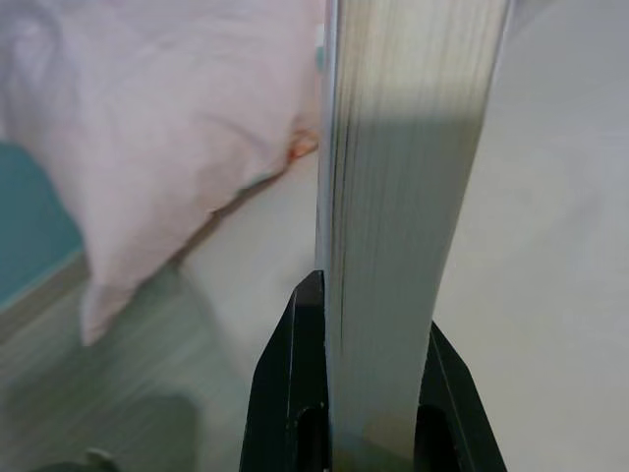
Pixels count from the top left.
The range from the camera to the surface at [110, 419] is 76cm.
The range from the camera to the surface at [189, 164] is 27cm.
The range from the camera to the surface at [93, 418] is 77cm.
